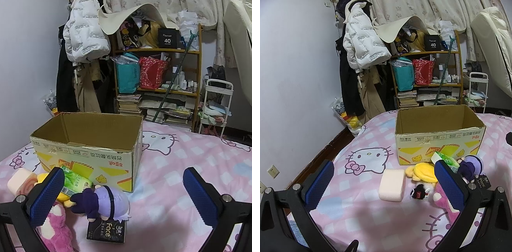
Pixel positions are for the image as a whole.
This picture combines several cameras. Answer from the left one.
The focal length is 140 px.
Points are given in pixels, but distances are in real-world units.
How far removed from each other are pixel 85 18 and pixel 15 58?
26.10 inches

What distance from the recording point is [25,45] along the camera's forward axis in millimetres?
828

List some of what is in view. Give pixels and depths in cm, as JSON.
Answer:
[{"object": "purple plush doll", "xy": [102, 201], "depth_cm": 21.1}, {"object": "green plastic tissue pack", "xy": [76, 180], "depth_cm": 24.7}, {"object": "pink plush toy", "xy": [56, 229], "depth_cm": 15.6}, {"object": "wooden shelf", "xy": [179, 92], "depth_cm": 99.5}]

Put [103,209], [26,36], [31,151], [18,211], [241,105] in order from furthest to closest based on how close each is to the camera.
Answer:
[241,105], [26,36], [31,151], [103,209], [18,211]

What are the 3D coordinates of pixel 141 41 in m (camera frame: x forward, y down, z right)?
(0.976, -0.673, 0.127)

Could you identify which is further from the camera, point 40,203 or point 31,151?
point 31,151

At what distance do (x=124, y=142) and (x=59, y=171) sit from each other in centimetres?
29.0

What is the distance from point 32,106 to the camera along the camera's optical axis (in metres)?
1.062

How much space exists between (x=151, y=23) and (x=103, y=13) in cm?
44.1

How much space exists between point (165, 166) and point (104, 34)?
35.51 inches

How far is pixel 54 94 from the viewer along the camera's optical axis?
115.8 cm

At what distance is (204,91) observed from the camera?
3.105 feet

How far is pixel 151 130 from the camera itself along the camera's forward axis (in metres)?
0.509

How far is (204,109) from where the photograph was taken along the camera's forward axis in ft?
2.698

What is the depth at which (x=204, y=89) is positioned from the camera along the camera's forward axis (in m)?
0.937

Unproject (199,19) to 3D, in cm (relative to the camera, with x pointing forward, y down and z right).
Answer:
(78.6, -87.3, 60.8)

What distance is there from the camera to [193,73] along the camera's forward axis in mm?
1075

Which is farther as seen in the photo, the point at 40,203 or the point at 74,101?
the point at 74,101
